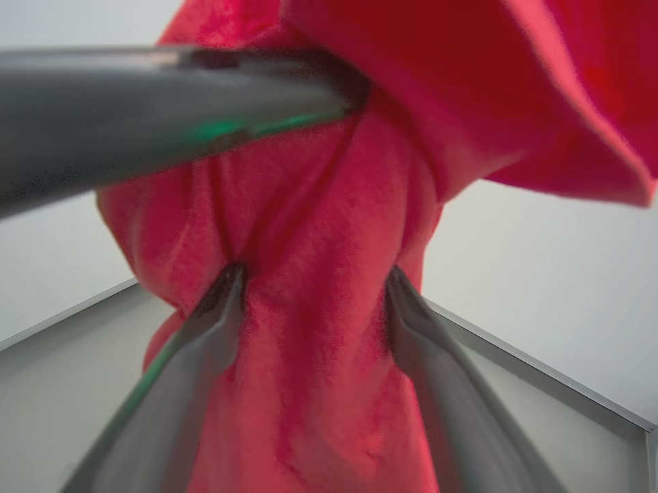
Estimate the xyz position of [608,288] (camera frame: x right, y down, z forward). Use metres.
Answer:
(0.434, 0.065, 0.549)

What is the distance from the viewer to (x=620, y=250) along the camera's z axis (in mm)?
522

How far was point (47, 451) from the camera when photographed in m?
0.443

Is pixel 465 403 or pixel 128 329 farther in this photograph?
pixel 128 329

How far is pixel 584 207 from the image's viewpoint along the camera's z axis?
20.81 inches

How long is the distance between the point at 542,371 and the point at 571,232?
11.07 inches

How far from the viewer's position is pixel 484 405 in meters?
0.066

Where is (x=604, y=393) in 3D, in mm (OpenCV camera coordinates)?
(479, 257, 612)

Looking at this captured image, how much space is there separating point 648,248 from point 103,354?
2.939 feet

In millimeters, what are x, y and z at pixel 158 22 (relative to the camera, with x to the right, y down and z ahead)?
(-258, -340, 480)

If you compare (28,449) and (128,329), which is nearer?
(28,449)

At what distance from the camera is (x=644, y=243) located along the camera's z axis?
50.3cm

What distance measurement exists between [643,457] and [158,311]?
915mm

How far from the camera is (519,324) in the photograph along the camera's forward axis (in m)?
0.650

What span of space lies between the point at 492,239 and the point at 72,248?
728 millimetres

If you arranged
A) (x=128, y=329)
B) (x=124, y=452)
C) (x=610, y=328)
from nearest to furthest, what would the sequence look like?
1. (x=124, y=452)
2. (x=610, y=328)
3. (x=128, y=329)

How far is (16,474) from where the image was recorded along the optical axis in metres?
0.412

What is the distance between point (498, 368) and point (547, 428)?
130mm

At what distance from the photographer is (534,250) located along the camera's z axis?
1.928 feet

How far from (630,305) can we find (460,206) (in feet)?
0.959

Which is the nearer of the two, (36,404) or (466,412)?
(466,412)

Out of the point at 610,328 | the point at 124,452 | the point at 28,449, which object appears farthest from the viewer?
the point at 610,328

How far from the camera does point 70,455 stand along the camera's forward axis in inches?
17.56
